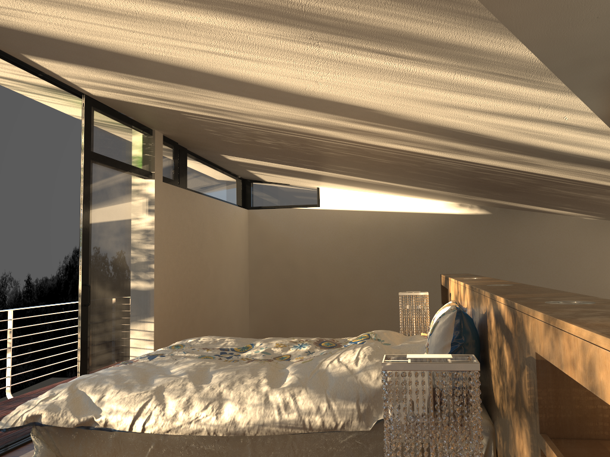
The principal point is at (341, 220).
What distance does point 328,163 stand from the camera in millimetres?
5823

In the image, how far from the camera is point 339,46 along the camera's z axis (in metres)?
2.51

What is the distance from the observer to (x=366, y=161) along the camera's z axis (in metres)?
5.38

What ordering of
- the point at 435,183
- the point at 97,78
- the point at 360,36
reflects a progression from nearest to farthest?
the point at 360,36 → the point at 97,78 → the point at 435,183

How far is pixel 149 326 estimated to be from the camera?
501 centimetres

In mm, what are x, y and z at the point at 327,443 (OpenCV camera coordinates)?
(-58, 919, 2167)

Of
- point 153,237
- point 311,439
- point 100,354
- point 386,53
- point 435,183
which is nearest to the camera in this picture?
point 311,439

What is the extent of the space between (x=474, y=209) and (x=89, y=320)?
535cm

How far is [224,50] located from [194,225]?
359 cm

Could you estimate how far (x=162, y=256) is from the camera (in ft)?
17.2

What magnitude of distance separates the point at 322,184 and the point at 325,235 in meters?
0.81

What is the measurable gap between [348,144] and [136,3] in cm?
256

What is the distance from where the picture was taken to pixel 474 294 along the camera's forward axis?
2691mm

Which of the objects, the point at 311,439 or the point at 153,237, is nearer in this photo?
the point at 311,439

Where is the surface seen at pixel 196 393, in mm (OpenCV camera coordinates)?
(-635, 755, 2302)

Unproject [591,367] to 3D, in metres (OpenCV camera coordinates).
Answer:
(0.45, 0.26, 0.94)

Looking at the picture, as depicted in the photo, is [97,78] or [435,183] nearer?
[97,78]

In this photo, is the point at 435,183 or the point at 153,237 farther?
the point at 435,183

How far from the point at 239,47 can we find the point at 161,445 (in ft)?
6.31

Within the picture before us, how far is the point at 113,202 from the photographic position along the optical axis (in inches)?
176

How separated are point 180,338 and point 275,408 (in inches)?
147

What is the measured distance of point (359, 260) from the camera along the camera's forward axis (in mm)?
7809

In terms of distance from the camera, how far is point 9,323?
4.69 metres
